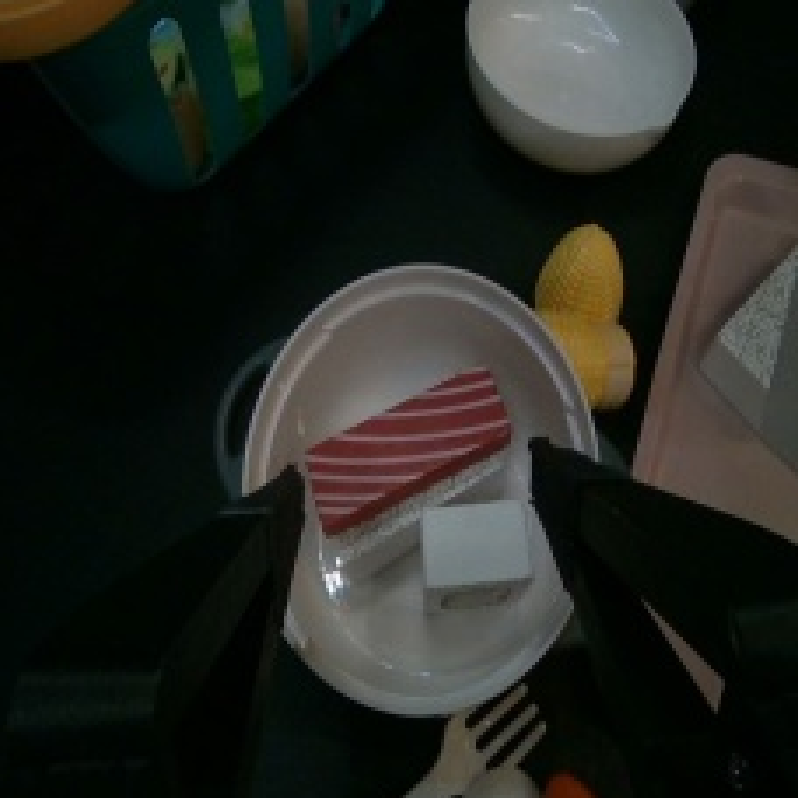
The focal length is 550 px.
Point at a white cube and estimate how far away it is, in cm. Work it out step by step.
Position in the image: (477, 554)
Opposite edges: (426, 558), (530, 552)
Size in pixels = sqrt((530 - 426)**2 + (558 - 552)**2) = 104 px
True size ~ 3.4 cm
Distance from the camera = focal length * true size / size in pixels = 550 * 3.4 / 104 = 18.0 cm
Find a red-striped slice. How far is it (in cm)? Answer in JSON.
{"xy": [407, 442], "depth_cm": 19.7}
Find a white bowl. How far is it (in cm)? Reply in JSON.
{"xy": [589, 50], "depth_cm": 29.7}
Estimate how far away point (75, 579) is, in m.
0.213
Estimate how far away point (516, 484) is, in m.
0.200
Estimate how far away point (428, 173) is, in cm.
27.8
